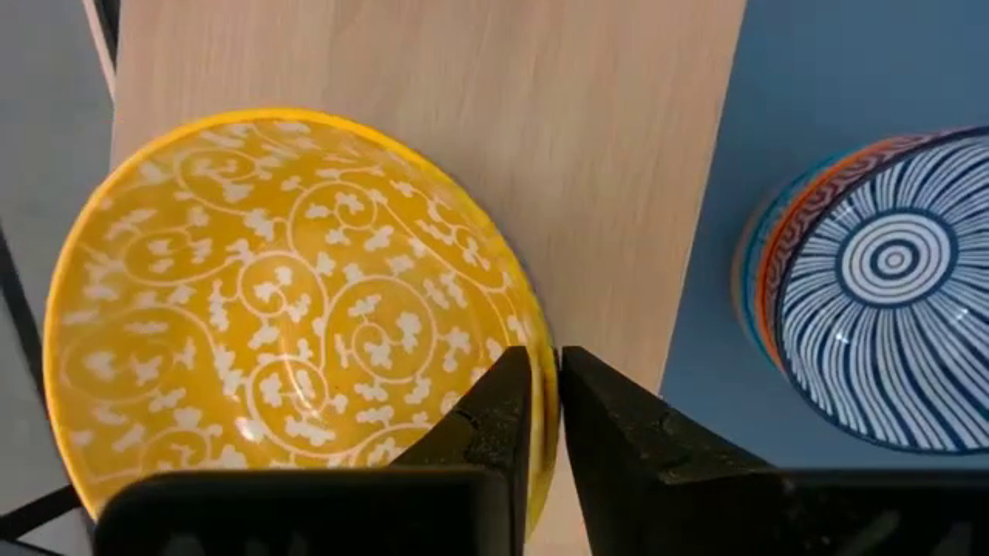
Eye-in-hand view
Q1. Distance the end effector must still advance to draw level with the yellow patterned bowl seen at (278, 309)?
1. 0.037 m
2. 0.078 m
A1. 1. 0.037 m

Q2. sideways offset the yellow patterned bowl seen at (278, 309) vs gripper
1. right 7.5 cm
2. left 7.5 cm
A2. 2. left 7.5 cm

